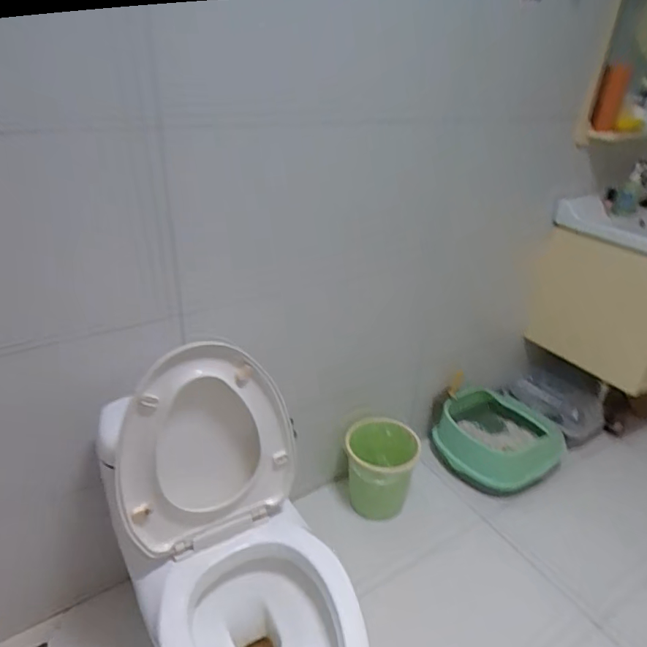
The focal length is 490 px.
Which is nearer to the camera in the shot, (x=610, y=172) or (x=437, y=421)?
(x=610, y=172)

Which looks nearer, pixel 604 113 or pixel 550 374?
pixel 604 113

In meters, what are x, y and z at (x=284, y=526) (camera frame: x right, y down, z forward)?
(-0.088, 0.456, 1.099)

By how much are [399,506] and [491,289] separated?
0.860 m

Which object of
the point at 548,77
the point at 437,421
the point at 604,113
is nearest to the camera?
the point at 548,77

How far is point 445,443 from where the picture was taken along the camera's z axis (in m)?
1.639

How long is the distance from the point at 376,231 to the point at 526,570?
3.496 ft

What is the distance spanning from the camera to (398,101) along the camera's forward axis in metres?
0.947

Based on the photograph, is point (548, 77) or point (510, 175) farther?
point (510, 175)

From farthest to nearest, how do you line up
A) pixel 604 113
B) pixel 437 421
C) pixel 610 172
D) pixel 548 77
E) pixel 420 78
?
pixel 437 421
pixel 610 172
pixel 604 113
pixel 548 77
pixel 420 78

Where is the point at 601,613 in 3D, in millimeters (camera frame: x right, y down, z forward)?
(726, 758, 1263)

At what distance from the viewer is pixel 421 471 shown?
1.654 metres

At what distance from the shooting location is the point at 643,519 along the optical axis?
4.830 ft

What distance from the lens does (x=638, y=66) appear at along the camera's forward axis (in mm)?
1237

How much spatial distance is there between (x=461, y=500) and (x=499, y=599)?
1.046 feet

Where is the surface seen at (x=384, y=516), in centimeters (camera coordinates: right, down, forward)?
(19.0, 60.3, 152.5)

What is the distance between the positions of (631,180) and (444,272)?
0.620 metres

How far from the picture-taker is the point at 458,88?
1024 millimetres

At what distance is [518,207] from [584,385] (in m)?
0.681

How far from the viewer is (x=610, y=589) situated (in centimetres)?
131.0

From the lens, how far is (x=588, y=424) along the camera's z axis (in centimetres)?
168.2

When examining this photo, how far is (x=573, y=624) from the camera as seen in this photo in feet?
4.054

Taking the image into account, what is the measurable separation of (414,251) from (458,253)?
7.21 inches
